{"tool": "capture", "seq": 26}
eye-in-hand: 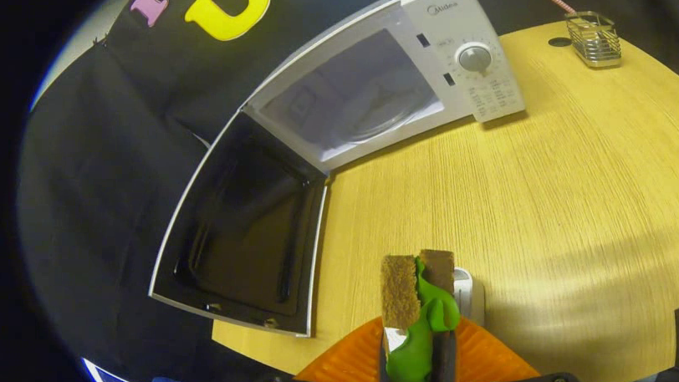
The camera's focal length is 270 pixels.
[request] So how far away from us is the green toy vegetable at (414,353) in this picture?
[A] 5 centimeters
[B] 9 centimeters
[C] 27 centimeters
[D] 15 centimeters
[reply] [B] 9 centimeters
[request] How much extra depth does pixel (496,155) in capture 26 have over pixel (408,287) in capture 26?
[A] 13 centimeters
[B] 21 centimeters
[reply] [B] 21 centimeters
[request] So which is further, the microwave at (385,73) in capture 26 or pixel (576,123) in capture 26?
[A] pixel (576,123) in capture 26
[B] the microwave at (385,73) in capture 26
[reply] [B] the microwave at (385,73) in capture 26
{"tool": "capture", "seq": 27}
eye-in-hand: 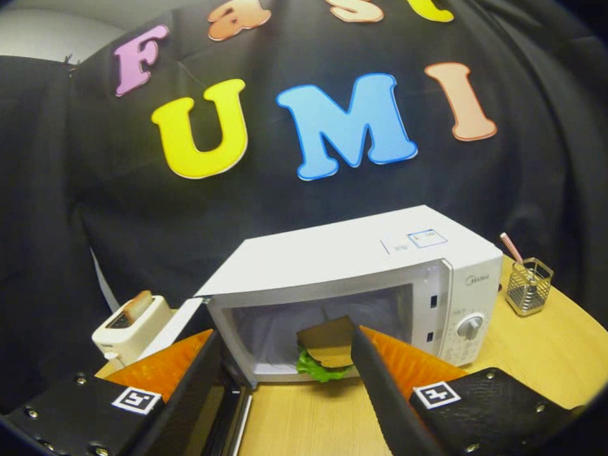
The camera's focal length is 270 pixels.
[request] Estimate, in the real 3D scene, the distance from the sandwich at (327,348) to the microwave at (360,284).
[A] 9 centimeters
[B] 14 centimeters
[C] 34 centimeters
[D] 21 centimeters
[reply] [B] 14 centimeters
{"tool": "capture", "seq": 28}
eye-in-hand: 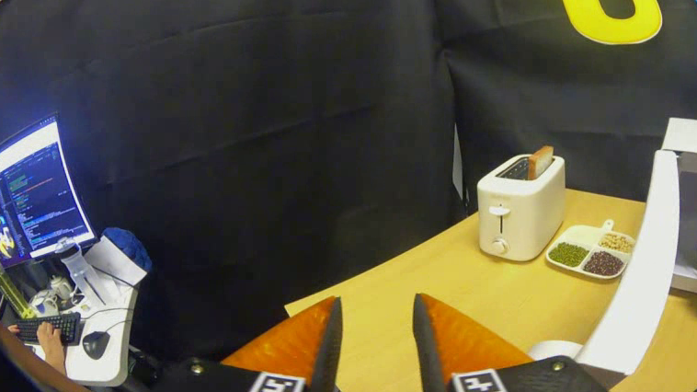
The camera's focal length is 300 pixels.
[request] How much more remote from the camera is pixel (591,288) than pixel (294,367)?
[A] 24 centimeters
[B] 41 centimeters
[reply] [A] 24 centimeters
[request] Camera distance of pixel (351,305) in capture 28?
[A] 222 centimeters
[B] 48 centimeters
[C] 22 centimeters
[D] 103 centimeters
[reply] [B] 48 centimeters
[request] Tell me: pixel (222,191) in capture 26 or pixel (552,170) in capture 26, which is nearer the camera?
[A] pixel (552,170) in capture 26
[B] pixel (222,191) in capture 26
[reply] [A] pixel (552,170) in capture 26
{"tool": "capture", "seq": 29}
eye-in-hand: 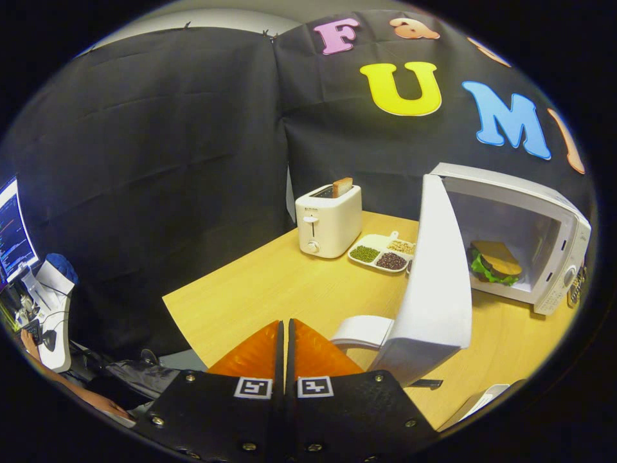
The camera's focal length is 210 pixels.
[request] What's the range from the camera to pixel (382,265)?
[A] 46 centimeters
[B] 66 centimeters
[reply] [A] 46 centimeters
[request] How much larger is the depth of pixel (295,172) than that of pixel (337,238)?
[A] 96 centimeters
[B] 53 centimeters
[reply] [B] 53 centimeters
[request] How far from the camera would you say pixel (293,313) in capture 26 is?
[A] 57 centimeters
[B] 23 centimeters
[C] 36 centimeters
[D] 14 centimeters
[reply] [C] 36 centimeters
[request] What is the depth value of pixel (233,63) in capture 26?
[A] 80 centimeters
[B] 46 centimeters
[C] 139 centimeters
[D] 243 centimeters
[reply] [A] 80 centimeters
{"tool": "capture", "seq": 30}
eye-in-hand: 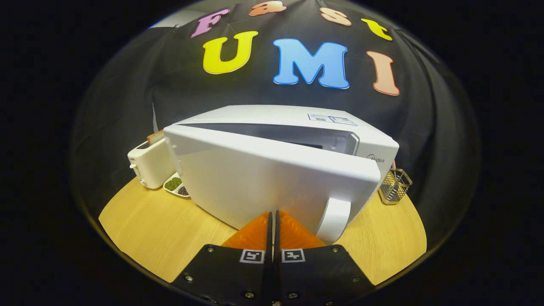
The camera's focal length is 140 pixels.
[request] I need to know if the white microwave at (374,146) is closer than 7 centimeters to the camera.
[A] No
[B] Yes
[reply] [A] No
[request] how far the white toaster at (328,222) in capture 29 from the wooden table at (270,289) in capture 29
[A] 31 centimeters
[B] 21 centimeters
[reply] [B] 21 centimeters
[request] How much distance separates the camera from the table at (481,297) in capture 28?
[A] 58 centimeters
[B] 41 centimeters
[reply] [B] 41 centimeters
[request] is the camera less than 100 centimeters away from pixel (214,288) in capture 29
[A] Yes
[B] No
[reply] [A] Yes
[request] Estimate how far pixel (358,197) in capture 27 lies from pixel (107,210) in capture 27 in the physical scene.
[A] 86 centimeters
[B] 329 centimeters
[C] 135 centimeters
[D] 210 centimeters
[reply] [A] 86 centimeters
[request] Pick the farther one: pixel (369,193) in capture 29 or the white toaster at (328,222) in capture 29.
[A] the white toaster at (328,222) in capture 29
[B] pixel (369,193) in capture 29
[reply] [B] pixel (369,193) in capture 29
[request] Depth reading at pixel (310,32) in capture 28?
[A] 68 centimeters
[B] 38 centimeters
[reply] [A] 68 centimeters
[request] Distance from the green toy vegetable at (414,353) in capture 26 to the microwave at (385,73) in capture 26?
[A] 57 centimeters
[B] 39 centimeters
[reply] [B] 39 centimeters
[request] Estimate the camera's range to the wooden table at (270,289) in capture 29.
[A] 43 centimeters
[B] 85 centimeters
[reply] [A] 43 centimeters
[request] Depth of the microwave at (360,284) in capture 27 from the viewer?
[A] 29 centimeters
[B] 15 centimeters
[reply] [A] 29 centimeters
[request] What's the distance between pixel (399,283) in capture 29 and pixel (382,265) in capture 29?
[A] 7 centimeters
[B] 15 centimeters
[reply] [A] 7 centimeters
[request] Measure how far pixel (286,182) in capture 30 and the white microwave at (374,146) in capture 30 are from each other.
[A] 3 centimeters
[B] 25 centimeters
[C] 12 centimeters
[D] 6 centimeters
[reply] [C] 12 centimeters
